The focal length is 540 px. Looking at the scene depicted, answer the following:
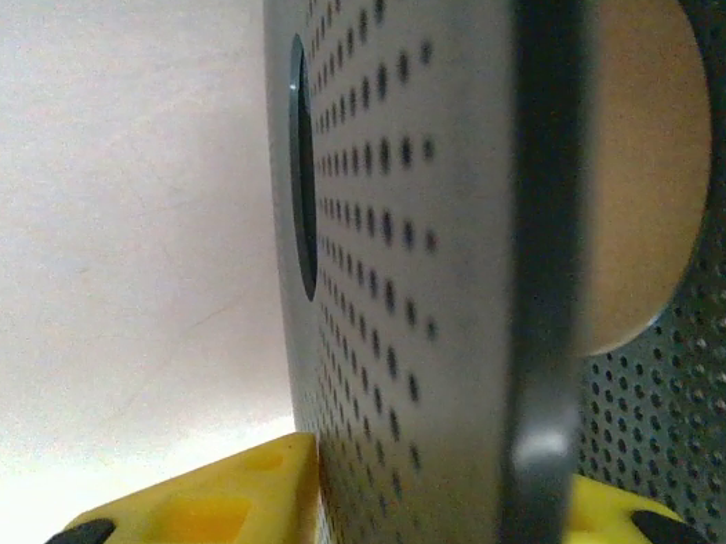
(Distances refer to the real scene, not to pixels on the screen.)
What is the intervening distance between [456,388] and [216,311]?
186 mm

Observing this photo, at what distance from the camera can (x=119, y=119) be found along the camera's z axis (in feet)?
0.631

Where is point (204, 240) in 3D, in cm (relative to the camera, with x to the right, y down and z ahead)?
(-6.1, -1.2, 20.9)

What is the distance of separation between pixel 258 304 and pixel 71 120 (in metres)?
0.095

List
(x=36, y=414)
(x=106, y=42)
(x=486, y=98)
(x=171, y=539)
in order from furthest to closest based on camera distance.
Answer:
(x=36, y=414), (x=106, y=42), (x=171, y=539), (x=486, y=98)

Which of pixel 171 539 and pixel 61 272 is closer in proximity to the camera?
pixel 171 539

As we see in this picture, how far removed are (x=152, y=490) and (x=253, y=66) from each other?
0.537 ft

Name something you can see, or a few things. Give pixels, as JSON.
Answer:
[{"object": "tan core", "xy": [641, 147]}]

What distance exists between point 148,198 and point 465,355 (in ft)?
0.608

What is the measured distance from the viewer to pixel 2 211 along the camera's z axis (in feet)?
0.628

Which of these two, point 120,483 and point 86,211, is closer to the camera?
point 86,211

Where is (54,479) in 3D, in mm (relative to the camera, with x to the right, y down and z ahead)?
(-124, 84, 219)

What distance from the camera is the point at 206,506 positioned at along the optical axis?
74mm

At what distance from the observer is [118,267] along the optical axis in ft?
0.671

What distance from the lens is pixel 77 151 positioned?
0.630 ft

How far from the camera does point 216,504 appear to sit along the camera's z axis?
7.4cm

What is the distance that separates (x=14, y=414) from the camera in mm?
209

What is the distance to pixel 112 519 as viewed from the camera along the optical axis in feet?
0.216
